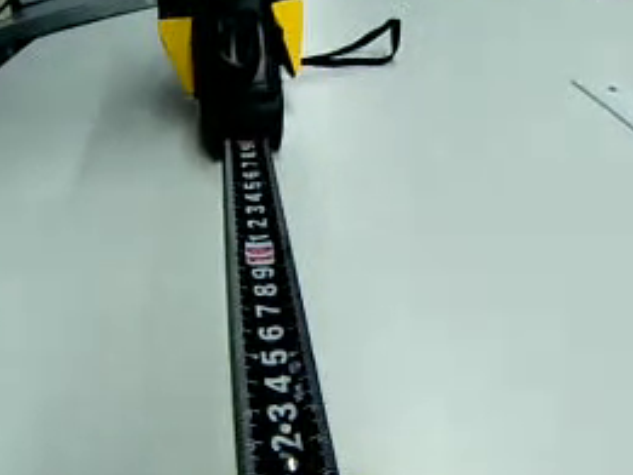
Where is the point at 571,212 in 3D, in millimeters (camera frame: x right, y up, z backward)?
(119, 12, -218)

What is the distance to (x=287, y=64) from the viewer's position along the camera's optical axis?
0.304m

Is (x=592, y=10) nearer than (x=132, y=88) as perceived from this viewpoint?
No

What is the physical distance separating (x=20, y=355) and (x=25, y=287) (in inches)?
1.65

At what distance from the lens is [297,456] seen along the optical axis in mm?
126

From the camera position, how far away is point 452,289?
0.607ft

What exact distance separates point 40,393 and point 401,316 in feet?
0.431

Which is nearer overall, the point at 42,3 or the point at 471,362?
the point at 471,362

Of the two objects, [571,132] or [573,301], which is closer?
[573,301]

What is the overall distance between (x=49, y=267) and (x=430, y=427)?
0.175 metres

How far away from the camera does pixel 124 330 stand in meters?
0.178

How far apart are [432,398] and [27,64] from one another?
59.3 cm

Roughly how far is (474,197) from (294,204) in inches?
3.29

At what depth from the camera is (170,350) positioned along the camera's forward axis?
0.558 feet

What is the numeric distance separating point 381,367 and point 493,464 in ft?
0.158

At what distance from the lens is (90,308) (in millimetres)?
188

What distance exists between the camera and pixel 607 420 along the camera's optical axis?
13.4cm

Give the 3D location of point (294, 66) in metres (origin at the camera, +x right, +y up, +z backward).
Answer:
(-0.013, 0.105, -0.304)

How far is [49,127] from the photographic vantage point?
344 mm

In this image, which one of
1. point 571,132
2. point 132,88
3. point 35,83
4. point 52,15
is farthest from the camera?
point 52,15

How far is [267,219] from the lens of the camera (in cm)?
21.2

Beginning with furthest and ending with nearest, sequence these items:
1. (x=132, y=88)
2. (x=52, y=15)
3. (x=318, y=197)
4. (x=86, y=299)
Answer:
(x=52, y=15)
(x=132, y=88)
(x=318, y=197)
(x=86, y=299)

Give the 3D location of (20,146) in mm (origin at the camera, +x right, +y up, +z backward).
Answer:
(-213, 67, -322)
